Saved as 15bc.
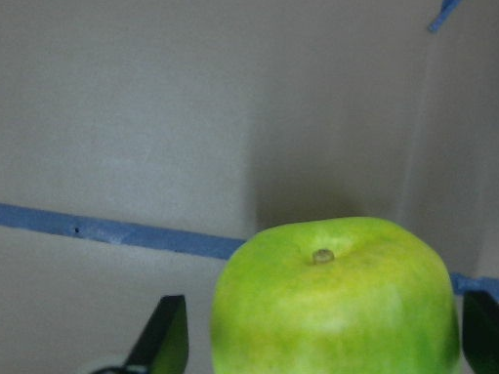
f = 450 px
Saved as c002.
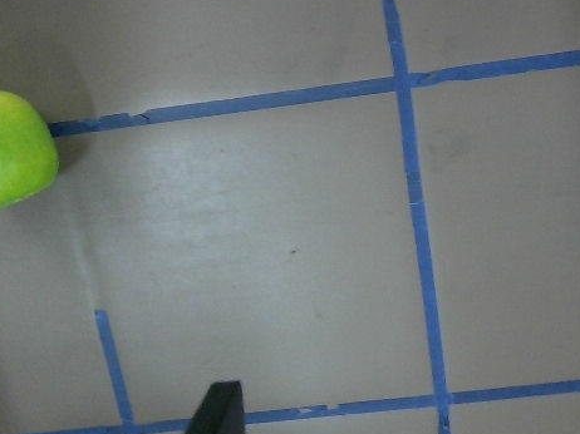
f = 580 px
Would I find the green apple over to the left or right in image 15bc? right
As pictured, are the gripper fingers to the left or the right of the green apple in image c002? right
